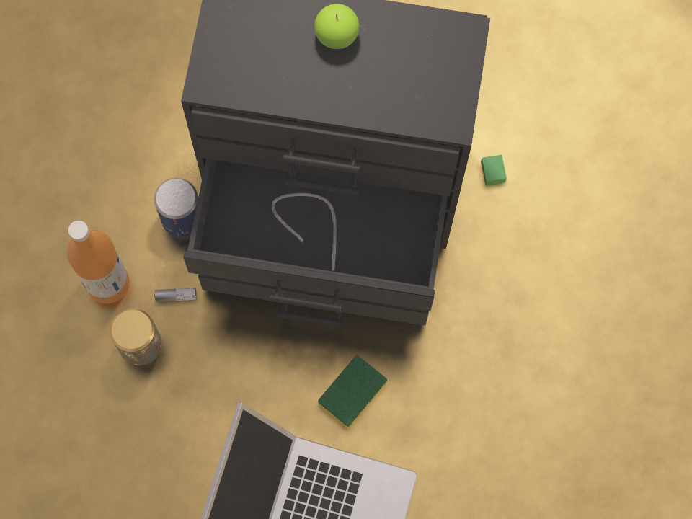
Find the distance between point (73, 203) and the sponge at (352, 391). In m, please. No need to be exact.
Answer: The real-world distance between point (73, 203) and the sponge at (352, 391) is approximately 0.6 m.
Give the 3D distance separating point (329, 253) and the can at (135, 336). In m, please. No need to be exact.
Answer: Between point (329, 253) and the can at (135, 336), the distance is 0.4 m.
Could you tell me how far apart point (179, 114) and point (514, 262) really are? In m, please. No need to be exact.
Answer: In the real scene, point (179, 114) and point (514, 262) are separated by 0.7 m, point to point.
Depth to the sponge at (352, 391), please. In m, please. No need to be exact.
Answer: In camera coordinates, the sponge at (352, 391) has a depth of 2.4 m.
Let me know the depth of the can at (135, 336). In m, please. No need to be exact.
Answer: The estimated depth of the can at (135, 336) from the camera is 2.4 m.
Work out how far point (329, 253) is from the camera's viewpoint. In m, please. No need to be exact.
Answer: Point (329, 253) lies at roughly 2.3 m from the camera.
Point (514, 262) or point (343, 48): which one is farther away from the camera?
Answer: Of point (514, 262) and point (343, 48), the more distant from the viewpoint is point (514, 262).
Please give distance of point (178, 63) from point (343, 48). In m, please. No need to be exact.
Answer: Point (343, 48) lies at a distance from point (178, 63) of about 0.6 m.
